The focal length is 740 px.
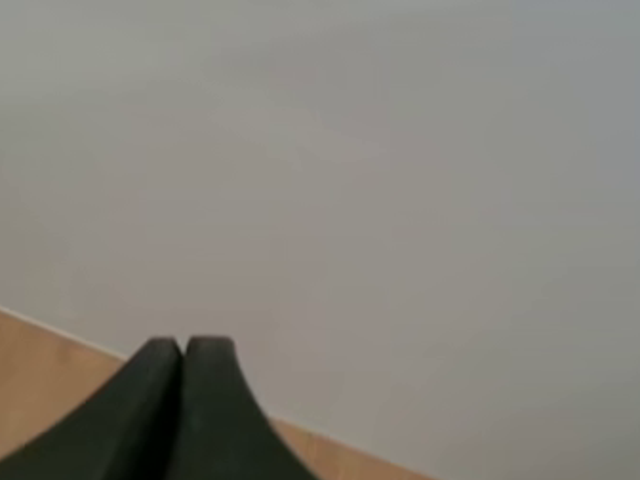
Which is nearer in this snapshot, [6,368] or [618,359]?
[618,359]

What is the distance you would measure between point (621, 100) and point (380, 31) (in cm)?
11.3

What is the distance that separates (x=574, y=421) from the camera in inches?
19.37

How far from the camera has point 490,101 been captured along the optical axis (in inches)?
13.67

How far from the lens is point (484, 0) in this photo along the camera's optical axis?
1.032ft

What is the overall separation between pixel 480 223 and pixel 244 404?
317 mm

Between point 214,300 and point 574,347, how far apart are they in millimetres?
219

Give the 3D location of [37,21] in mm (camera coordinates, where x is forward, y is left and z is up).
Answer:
(357, 144, 111)

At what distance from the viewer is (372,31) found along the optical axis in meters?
0.33

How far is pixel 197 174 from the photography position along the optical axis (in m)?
0.41

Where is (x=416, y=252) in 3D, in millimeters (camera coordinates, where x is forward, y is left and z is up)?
(419, -53, -6)

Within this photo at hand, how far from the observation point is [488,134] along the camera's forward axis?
35.9cm

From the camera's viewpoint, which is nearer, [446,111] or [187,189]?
[446,111]

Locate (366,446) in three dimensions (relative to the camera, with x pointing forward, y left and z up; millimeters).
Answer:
(551, -33, -147)

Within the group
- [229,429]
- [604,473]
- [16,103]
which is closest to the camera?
[229,429]

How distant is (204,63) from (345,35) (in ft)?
0.24

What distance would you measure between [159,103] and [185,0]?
0.06m

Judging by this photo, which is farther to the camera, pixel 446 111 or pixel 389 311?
pixel 389 311

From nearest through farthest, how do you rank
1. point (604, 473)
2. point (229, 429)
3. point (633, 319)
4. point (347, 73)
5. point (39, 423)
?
point (229, 429), point (347, 73), point (633, 319), point (39, 423), point (604, 473)

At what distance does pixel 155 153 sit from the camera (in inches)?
15.88

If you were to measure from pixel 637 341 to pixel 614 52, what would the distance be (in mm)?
187

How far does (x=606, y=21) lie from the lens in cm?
31.2

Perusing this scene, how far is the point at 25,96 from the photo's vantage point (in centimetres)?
39.2
